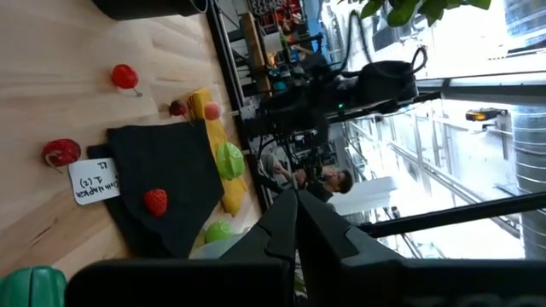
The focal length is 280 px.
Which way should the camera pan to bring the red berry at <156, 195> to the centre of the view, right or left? Left
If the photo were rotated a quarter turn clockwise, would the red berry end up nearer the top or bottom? Top
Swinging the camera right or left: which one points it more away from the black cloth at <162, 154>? Right
